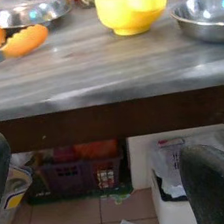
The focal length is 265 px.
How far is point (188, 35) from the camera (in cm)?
32.5
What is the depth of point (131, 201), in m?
1.002
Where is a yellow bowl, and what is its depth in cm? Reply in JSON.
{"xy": [130, 6], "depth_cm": 34.7}
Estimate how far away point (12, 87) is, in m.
0.321
